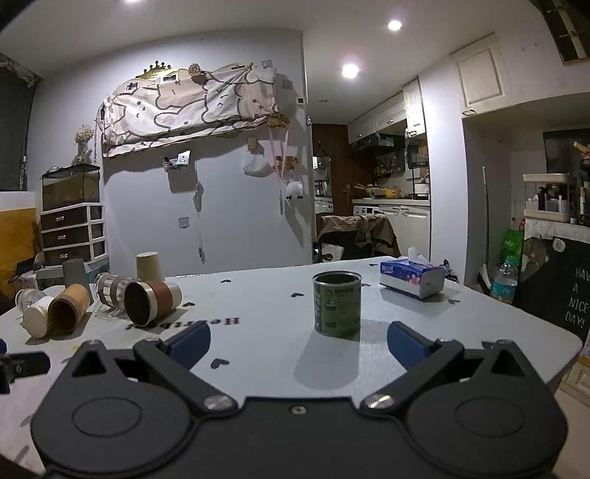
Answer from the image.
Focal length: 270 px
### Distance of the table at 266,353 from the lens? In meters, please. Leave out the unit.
0.36

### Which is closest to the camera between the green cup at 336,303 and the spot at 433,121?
green cup at 336,303

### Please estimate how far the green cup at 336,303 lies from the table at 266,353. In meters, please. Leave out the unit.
0.12

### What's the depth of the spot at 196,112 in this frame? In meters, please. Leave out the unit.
1.20

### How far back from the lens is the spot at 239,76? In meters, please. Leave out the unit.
1.22

